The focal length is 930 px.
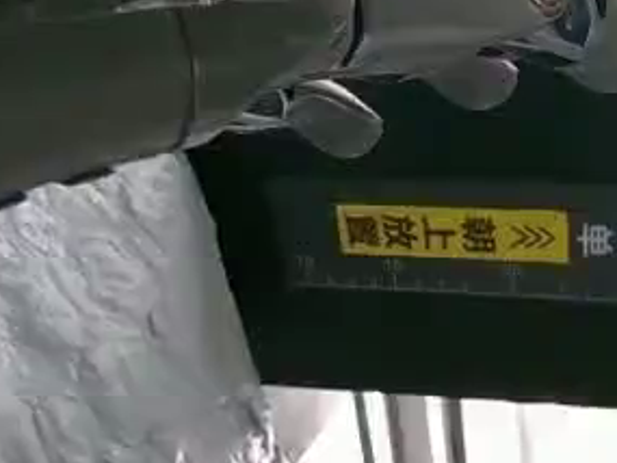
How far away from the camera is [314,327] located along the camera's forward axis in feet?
1.34

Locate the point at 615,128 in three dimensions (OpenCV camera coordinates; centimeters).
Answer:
(10.9, -3.7, 31.9)

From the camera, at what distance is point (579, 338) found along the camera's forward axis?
0.36 meters

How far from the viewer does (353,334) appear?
0.40 metres

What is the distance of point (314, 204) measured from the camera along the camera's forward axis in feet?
1.26

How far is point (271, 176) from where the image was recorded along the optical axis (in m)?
0.39

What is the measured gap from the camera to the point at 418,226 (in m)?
0.37

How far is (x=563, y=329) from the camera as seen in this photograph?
358 millimetres

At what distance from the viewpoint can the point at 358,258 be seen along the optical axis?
385 millimetres

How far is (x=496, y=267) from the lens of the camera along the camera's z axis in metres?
0.36
